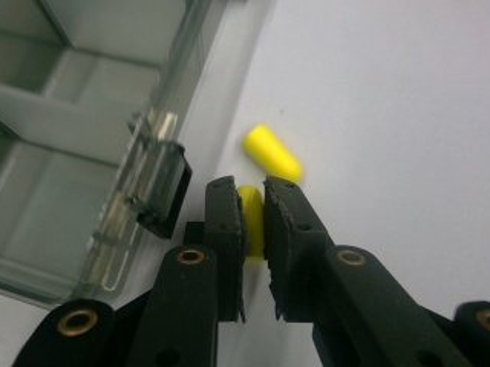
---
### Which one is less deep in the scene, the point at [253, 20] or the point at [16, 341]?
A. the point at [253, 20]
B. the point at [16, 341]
B.

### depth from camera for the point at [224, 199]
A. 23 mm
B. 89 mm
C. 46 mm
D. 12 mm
B.

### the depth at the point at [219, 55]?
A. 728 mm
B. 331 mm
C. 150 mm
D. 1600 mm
C.

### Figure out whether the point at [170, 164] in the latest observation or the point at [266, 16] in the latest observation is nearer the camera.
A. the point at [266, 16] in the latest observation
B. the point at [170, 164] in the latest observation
B.

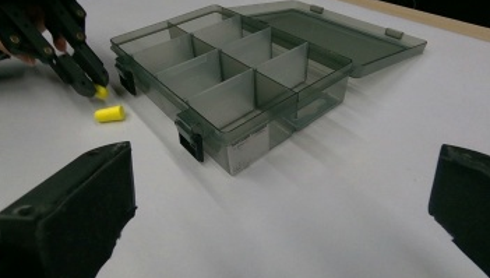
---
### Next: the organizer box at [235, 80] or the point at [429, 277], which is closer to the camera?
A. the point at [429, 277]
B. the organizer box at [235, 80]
A.

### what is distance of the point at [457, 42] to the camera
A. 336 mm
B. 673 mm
A.

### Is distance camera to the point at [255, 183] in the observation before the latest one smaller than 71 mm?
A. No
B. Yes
A.

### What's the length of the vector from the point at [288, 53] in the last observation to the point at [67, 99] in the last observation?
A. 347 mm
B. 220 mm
B.

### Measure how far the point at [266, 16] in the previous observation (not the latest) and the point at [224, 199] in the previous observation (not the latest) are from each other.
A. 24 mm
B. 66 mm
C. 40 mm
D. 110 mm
D.

